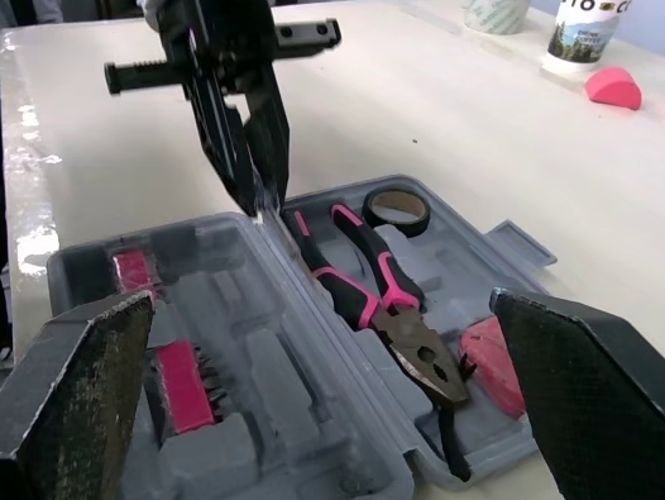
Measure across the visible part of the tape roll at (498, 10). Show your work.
True span ≈ 7.4 cm
Edges: (468, 4), (525, 16)
Span in pixels = √((525 − 468)² + (16 − 4)²) = 58 px
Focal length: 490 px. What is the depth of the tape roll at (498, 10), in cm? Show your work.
Distance from the camera = focal length × true span ÷ span in pixels = 490 × 7.4 ÷ 58 = 62.5 cm
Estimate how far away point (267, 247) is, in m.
0.286
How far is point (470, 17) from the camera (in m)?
0.658
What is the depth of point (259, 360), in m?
0.231
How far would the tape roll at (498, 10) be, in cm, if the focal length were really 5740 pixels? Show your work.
Distance from the camera = focal length × true span ÷ span in pixels = 5740 × 7.4 ÷ 58 = 732.3 cm
